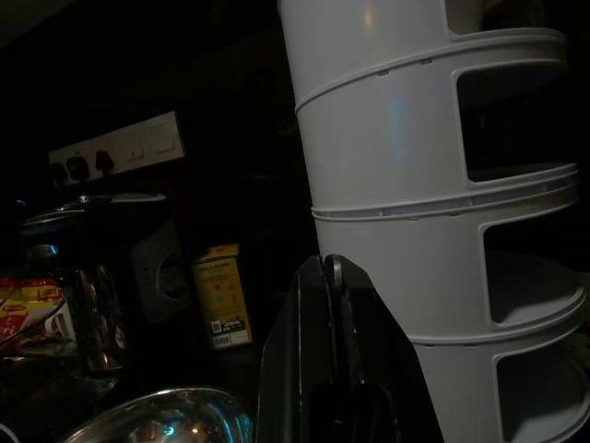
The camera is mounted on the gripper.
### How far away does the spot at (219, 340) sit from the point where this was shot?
621 mm

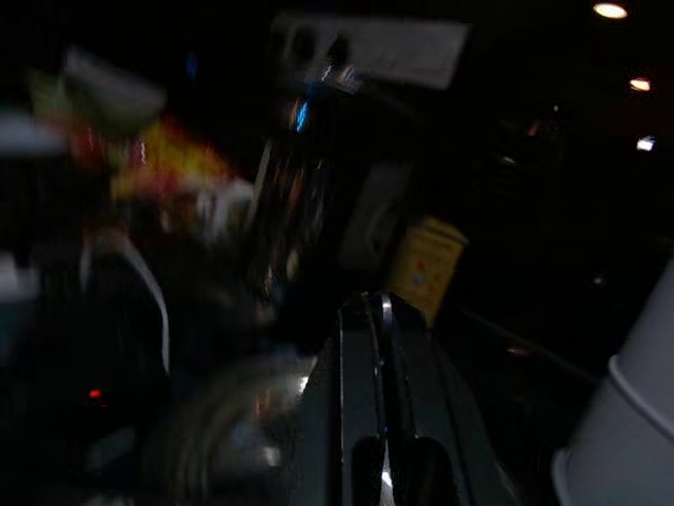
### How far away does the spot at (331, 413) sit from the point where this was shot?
74 mm

